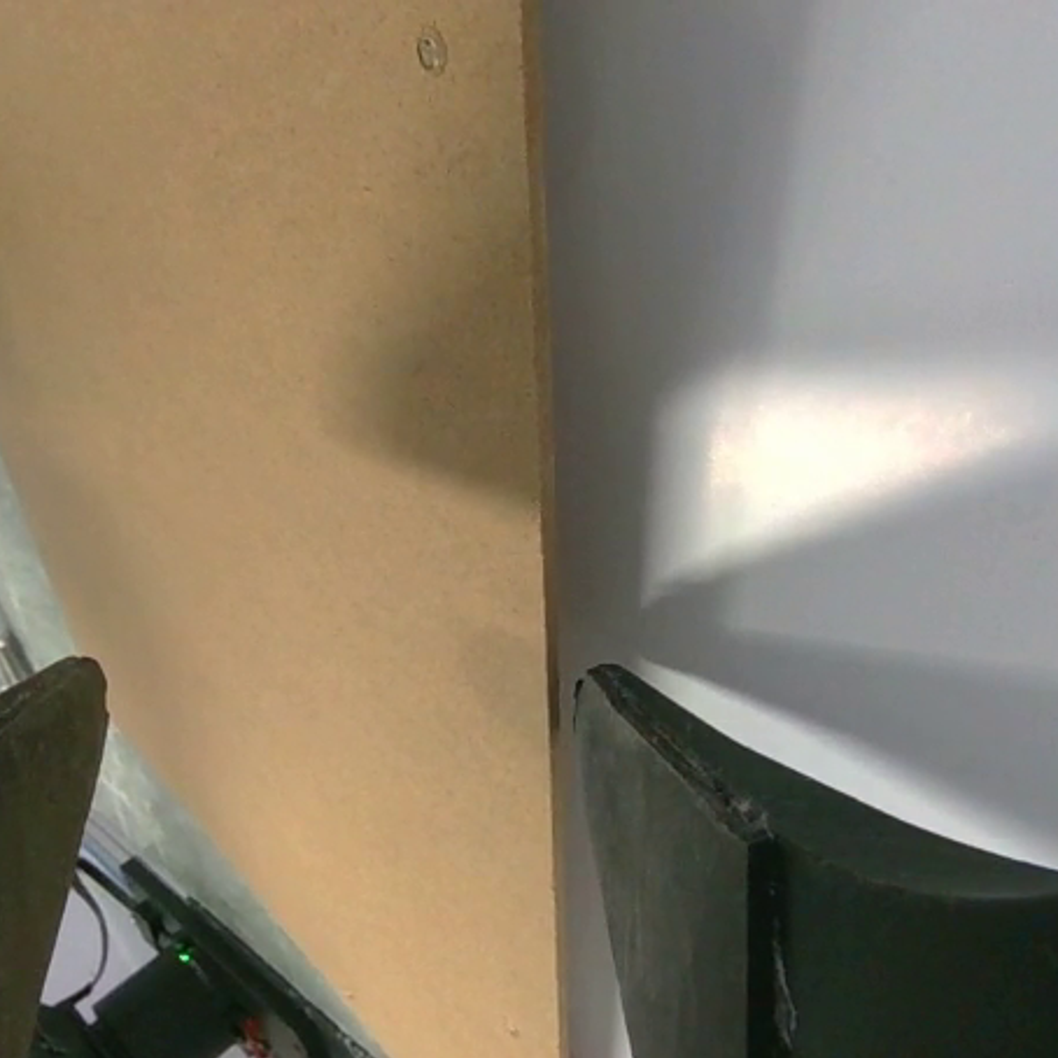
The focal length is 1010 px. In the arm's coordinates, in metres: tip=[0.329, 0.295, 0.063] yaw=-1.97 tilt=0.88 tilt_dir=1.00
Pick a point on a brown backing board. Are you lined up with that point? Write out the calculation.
Brown backing board: pixel (227, 196)
Where the gripper would land if lowered vertically: (500, 581)
Gap right in the image ≈ -0.075 m
Gap up in the image ≈ 0.040 m
Image right, in the arm's axes = (cos(yaw), sin(yaw)) = (cos(-1.97), sin(-1.97)) = (-0.389, -0.921)
Image up, in the arm's axes = (-sin(yaw), cos(yaw)) = (0.921, -0.389)
Move = gap right × image right + gap up × image up = -0.075 × (-0.389, -0.921) + 0.040 × (0.921, -0.389) = (0.066, 0.054) m
Target = tip + move = (0.329, 0.295) + (0.066, 0.054) = (0.395, 0.349) m
Length of the move = √(0.066² + 0.054²) = 0.085 m
Lined up (within 0.02 m)? 0.085 ≥ 0.02, so no
